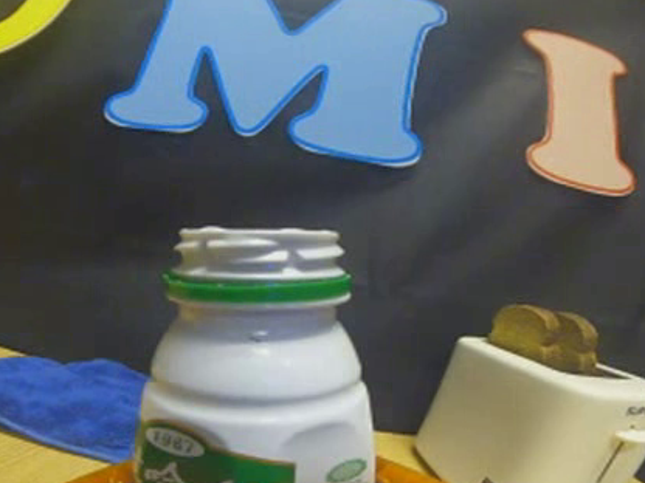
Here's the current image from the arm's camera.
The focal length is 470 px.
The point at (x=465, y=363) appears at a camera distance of 431 mm.
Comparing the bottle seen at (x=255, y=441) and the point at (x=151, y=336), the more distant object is the point at (x=151, y=336).
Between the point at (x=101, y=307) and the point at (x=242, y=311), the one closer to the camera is the point at (x=242, y=311).
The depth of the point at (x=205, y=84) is 488 mm.
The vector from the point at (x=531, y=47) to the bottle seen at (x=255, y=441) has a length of 659 mm.
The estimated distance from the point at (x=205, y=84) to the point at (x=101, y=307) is 309 mm.
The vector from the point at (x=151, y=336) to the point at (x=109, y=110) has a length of 298 mm.
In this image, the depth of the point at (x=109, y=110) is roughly 476 mm.
